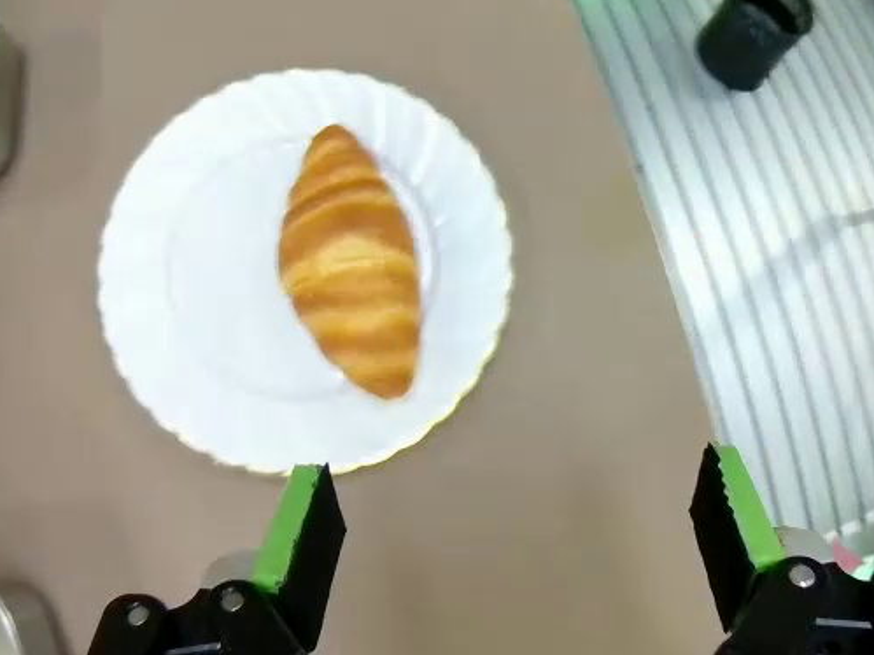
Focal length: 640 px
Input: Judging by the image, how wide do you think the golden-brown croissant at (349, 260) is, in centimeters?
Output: About 6.7 centimeters.
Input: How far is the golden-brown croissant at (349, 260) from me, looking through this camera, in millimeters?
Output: Its depth is about 285 millimeters.
